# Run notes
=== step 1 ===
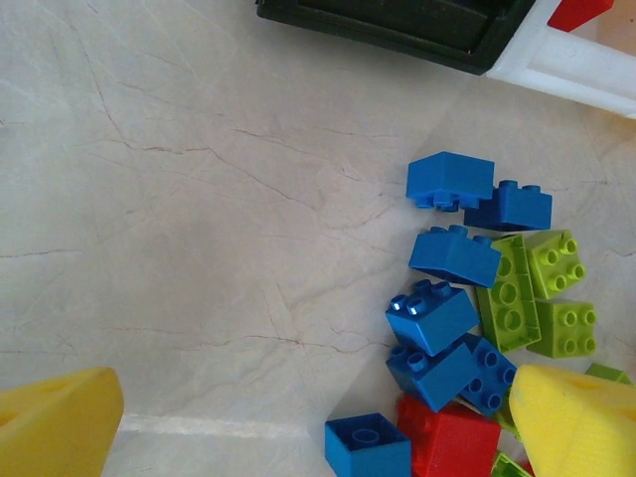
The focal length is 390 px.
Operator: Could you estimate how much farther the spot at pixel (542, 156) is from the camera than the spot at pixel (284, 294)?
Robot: It's 5.3 cm deeper.
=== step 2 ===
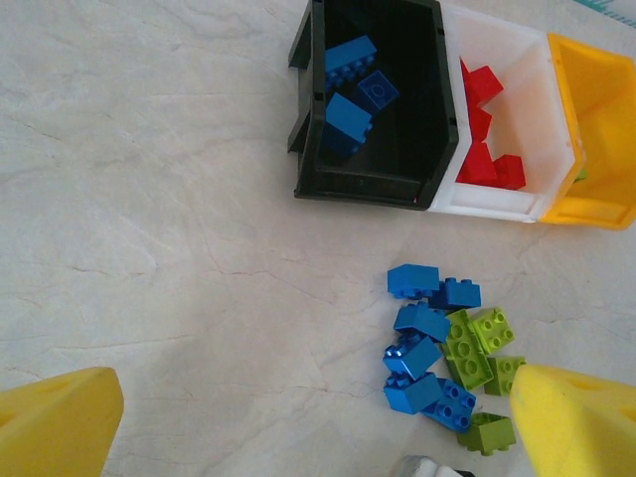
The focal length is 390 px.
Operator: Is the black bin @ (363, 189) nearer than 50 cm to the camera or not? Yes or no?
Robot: yes
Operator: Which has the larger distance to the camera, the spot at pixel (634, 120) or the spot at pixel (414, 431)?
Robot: The spot at pixel (634, 120) is farther.
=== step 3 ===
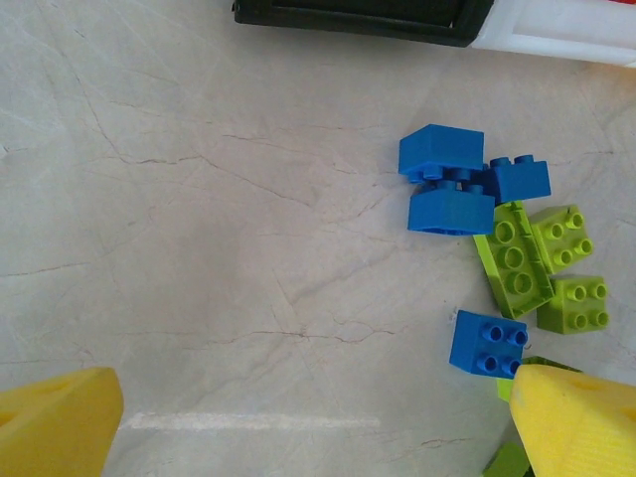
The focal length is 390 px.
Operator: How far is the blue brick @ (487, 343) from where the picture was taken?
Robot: It's 20.6 cm away.
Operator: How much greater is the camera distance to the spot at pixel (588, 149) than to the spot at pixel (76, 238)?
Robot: The gap is 7.5 cm.
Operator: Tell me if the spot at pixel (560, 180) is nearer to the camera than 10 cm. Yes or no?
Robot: no
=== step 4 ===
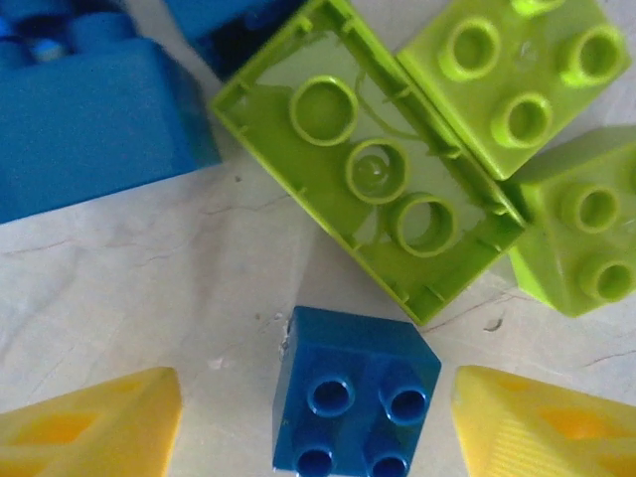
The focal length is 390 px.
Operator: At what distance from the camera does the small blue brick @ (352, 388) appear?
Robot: Roughly 7.9 cm from the viewpoint.
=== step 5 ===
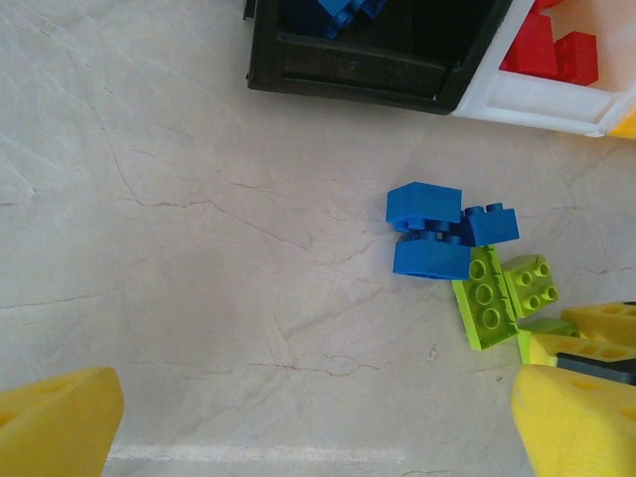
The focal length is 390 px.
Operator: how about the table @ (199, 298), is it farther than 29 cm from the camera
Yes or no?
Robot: no
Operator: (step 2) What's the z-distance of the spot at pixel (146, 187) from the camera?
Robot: The spot at pixel (146, 187) sits about 30.0 cm away.
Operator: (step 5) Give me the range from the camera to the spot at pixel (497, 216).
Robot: Its depth is about 22.7 cm.
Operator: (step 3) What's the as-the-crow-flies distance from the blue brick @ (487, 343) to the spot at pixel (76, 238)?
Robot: I get 21.0 cm.
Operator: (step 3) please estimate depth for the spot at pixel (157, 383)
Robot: Depth: 18.3 cm.
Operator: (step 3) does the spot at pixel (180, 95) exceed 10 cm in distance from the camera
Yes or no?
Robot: yes
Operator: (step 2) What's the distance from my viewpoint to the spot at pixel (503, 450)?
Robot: 30.0 cm from the camera.
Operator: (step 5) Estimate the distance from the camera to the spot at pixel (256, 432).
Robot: The spot at pixel (256, 432) sits about 20.9 cm away.
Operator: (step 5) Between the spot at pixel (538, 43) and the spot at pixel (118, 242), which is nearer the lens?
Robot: Closer: the spot at pixel (118, 242)
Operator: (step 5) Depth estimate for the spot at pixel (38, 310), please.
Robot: Around 18.4 cm.
